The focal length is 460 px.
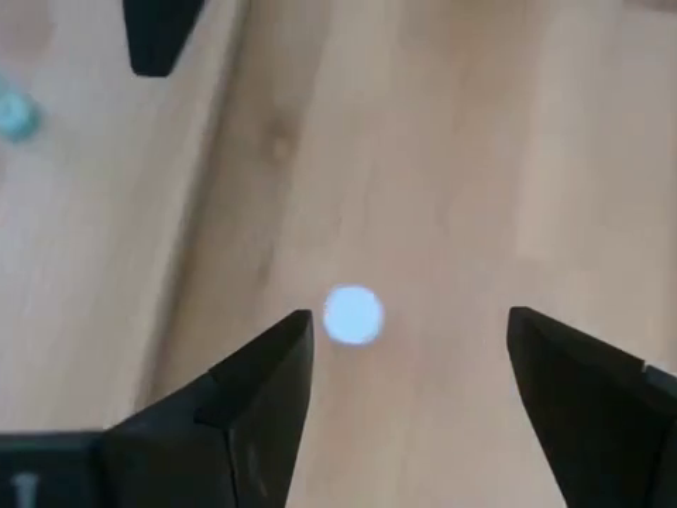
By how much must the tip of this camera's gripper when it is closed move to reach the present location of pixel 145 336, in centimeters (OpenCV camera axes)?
(-11.2, 2.2, 11.8)

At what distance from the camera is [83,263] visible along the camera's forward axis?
0.234 metres

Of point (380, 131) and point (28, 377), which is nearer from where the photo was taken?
point (28, 377)

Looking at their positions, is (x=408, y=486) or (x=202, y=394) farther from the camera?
(x=408, y=486)

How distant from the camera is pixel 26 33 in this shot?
25.9cm

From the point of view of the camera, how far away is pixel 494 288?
26.6 centimetres

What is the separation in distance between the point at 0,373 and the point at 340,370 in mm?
165

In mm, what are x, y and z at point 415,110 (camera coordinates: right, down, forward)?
(50, -92, 289)

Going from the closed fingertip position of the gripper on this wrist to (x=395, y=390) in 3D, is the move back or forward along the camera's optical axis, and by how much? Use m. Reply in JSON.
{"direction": "forward", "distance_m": 0.151}

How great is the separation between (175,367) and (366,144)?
17.4cm

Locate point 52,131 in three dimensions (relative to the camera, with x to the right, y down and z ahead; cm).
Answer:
(-14.8, -6.4, 24.8)

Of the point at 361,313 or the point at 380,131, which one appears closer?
the point at 361,313

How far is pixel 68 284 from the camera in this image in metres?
0.232

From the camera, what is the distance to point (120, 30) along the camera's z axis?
0.842 feet

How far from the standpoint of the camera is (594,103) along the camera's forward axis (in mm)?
284

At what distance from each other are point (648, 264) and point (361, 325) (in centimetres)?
19.1

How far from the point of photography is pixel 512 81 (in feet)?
0.948

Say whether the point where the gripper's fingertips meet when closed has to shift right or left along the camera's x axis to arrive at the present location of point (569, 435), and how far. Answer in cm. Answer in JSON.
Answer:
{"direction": "right", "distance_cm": 2.1}

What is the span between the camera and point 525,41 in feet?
0.963

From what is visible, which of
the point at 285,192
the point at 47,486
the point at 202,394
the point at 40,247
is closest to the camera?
the point at 47,486

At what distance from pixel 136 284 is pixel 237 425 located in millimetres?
190

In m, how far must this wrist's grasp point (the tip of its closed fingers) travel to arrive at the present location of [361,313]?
0.101

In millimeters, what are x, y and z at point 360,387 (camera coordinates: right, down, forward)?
(13, 76, 260)

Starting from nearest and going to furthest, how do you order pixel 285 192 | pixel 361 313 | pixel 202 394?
pixel 202 394, pixel 361 313, pixel 285 192

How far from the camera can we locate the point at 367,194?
28.0 cm

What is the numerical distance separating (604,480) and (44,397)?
239 mm

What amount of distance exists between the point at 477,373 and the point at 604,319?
84 millimetres
